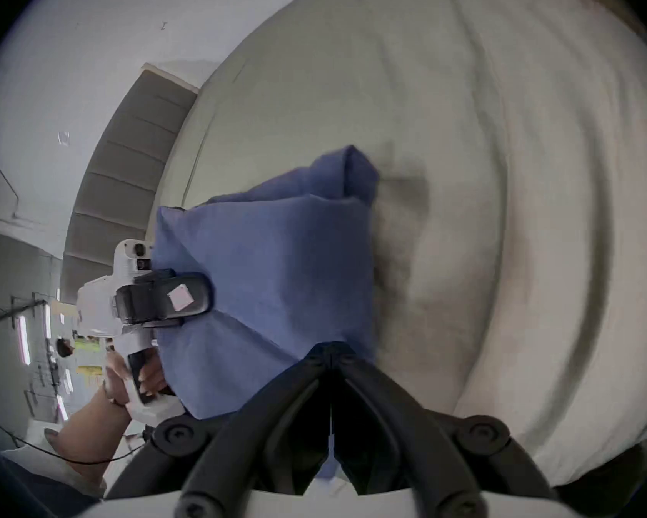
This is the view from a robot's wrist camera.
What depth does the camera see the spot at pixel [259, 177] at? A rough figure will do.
~0.21 metres.
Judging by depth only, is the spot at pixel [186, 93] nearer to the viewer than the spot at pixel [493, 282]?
No.
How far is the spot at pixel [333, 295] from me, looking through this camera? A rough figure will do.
~0.11 metres.
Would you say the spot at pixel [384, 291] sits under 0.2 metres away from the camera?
Yes.
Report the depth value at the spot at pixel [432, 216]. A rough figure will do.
~0.11 metres.
